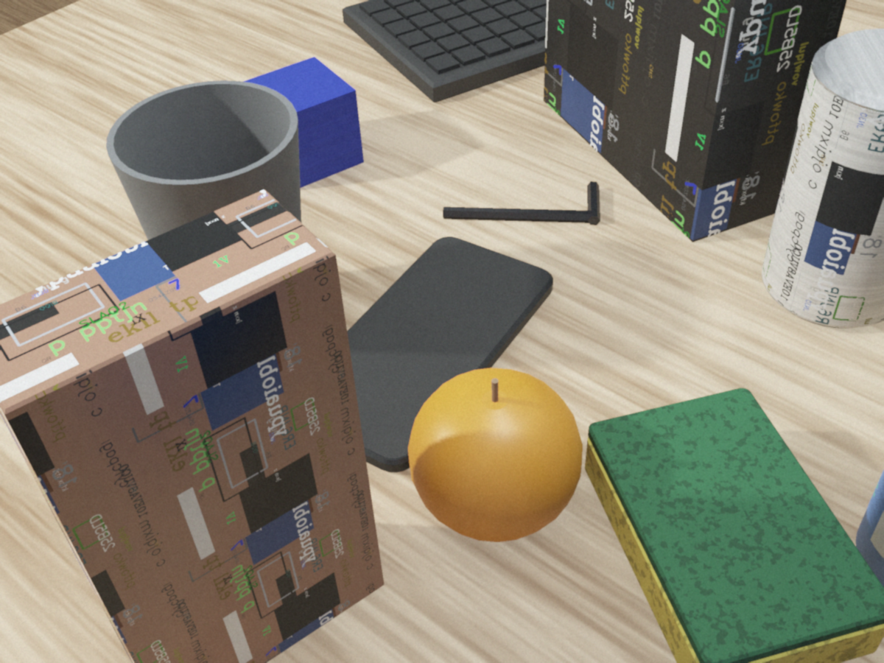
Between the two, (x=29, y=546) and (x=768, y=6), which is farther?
(x=768, y=6)

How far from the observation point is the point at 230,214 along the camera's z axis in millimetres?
275

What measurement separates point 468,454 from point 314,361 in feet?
0.294

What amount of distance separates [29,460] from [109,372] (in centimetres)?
2.8

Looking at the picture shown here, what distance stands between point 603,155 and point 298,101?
0.176 meters

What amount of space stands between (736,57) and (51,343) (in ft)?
1.082

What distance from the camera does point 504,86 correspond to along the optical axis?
2.085 feet

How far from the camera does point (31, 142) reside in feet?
1.999

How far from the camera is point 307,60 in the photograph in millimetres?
572

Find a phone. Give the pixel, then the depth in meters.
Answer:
[435,336], 0.460 meters

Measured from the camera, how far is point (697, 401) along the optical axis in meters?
0.398

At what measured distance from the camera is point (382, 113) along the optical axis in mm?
618

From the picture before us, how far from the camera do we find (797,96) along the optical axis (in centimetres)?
47.7

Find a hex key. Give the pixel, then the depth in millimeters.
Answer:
[532, 214], 529 millimeters

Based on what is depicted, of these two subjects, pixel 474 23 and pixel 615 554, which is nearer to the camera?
pixel 615 554

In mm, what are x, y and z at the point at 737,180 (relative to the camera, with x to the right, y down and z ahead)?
(149, -76, 498)

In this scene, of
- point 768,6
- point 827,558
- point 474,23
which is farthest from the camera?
point 474,23

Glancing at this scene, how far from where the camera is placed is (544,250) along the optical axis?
514 millimetres

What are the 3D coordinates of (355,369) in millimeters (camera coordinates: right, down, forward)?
(-39, 17, 446)
